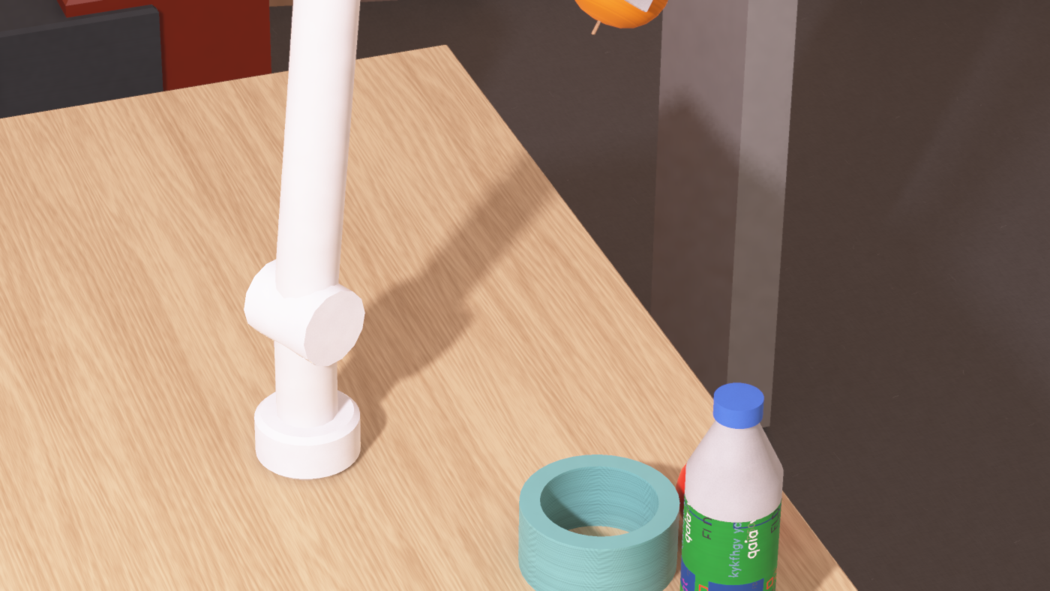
Which has the larger depth value, the point at (544, 562) or the point at (715, 384)? -> It's the point at (715, 384).
i need the depth for the bottle at (732, 499)
Give it in feet. -> Looks like 6 feet.
nearer the camera? the point at (442, 112) or the point at (332, 442) -> The point at (332, 442) is in front.
Find the depth of the point at (675, 499). Give it in feet. -> Close to 7 feet.
